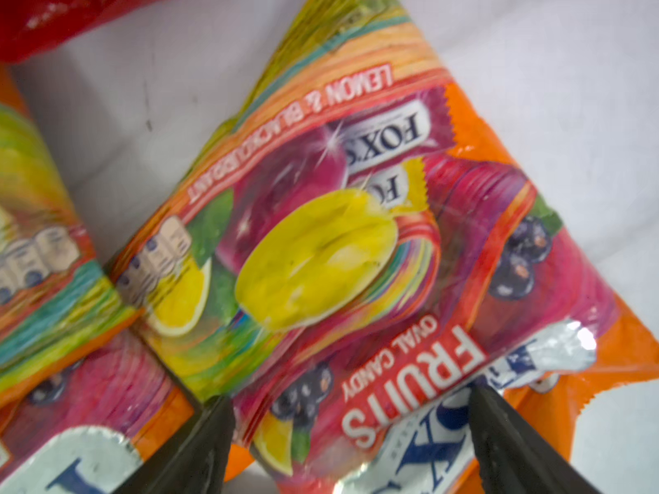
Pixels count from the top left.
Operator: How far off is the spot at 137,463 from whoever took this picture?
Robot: 9.1cm.
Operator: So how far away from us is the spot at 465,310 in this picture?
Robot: 7.7cm.
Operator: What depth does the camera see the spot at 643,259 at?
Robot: 9.8cm.
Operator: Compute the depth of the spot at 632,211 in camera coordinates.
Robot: 9.6cm.
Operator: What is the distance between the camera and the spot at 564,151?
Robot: 9.5cm.
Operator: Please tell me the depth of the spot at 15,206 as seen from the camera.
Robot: 7.9cm.
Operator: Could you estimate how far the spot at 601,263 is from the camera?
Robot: 9.9cm.
